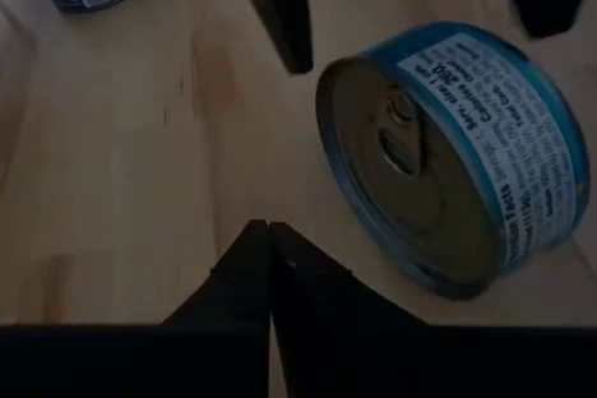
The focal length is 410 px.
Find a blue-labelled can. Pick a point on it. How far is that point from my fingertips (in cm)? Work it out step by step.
Where the fingertips would meet: pixel (275, 244), depth ~ 11.0 cm
Blue-labelled can: pixel (452, 135), depth ~ 10.0 cm
Forward = object depth - fingertip depth = 10.0 - 11.0 = -1.0 cm
Right of the fingertips ~ 4.2 cm
Down from the fingertips ~ -2.8 cm
Straight-line distance = sqrt(forward**2 + right**2 + down**2) = sqrt((-1.0)**2 + 4.2**2 + (-2.8)**2) = 5.1 cm
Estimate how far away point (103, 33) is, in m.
0.280
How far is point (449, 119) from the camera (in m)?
0.101
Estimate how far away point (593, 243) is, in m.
0.155
